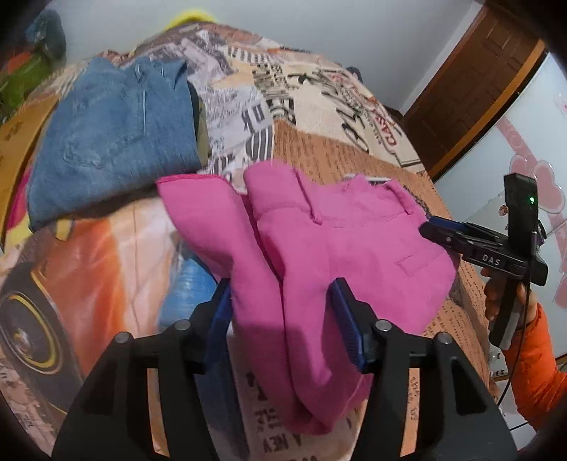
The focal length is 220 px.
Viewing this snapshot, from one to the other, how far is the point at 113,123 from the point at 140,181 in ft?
0.280

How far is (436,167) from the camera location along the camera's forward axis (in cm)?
112.5

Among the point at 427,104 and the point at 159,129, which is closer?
the point at 159,129

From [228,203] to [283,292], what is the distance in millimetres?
60

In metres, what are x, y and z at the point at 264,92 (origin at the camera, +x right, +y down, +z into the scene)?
(-0.033, -0.220, 0.300)

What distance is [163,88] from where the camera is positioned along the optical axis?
200 millimetres

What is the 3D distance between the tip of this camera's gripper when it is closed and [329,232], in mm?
53

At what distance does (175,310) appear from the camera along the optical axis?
116mm

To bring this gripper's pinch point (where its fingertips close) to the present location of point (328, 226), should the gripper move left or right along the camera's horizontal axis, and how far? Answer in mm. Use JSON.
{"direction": "right", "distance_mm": 33}

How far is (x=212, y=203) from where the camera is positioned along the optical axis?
0.122m

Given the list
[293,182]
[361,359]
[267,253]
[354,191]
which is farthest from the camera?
[354,191]

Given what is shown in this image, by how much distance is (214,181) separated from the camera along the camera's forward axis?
129 millimetres

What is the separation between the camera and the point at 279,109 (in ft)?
0.828

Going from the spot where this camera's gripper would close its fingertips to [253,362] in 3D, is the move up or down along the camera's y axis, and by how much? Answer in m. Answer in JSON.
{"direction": "down", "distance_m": 0.036}

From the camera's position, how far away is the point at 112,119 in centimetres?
15.9

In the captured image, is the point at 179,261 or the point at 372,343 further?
the point at 179,261

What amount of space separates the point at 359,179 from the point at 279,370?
0.700ft

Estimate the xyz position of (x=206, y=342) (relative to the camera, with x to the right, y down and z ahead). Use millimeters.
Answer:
(-28, 41, 68)

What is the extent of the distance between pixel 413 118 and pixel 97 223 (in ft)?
8.146

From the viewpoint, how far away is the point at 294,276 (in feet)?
0.375

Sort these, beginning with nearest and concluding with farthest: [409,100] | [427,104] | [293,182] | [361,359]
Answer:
[361,359], [293,182], [427,104], [409,100]

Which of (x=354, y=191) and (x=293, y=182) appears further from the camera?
(x=354, y=191)

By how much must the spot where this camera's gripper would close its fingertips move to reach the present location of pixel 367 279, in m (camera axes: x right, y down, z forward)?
(0.059, 0.001, 0.013)

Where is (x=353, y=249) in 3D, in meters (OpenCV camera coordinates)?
(0.051, 0.016, 0.153)

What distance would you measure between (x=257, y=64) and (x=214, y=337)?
0.557 m

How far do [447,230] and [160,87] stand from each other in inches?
15.07

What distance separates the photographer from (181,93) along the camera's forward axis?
0.744ft
